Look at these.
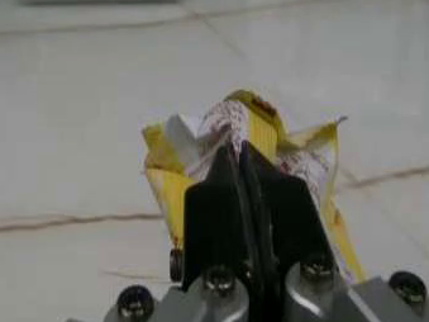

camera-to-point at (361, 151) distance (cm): 34.3
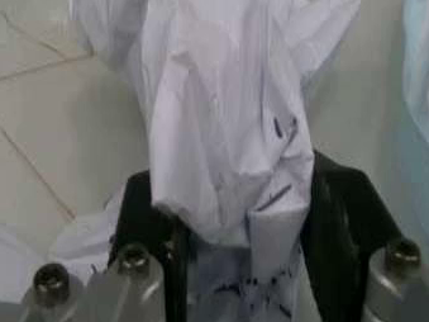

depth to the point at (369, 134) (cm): 16.5
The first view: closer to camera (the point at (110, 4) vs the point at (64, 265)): point at (64, 265)
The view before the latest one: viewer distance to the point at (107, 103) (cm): 44.0
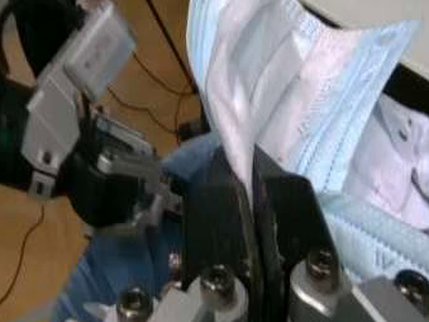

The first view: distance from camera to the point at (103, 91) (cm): 45.7
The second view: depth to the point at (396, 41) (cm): 20.1
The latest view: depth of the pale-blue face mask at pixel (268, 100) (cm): 16.0
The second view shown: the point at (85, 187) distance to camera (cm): 15.8
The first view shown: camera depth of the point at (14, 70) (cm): 52.3
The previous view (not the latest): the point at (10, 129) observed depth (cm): 18.2
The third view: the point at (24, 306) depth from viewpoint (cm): 118.1
